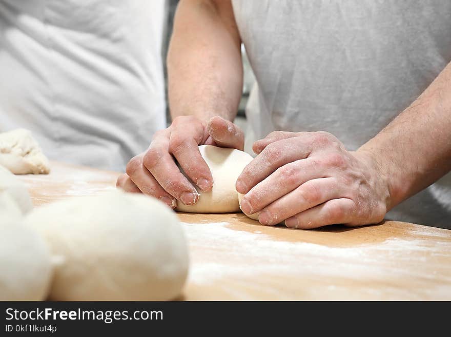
Give an estimate of the overall length of the raw dough at pixel (114, 247). I need it in inches. Number only. 5.1
